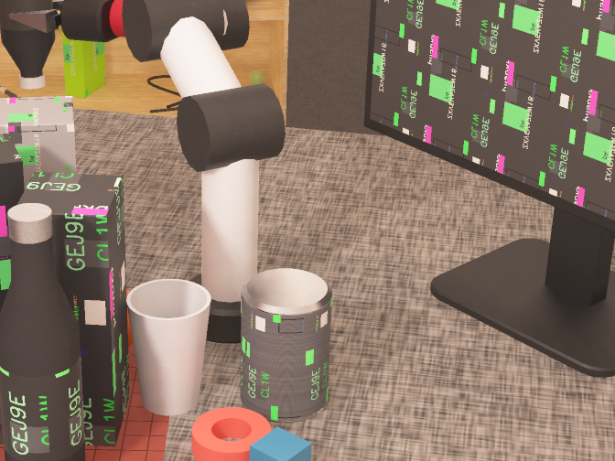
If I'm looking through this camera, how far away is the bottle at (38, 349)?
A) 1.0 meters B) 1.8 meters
A) 1.0 meters
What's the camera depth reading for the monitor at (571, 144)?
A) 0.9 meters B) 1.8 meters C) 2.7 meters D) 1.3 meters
D) 1.3 meters
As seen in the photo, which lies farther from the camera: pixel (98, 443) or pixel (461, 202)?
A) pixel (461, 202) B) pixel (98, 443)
A) pixel (461, 202)
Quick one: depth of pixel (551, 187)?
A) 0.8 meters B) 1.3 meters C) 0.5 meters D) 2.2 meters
B) 1.3 meters
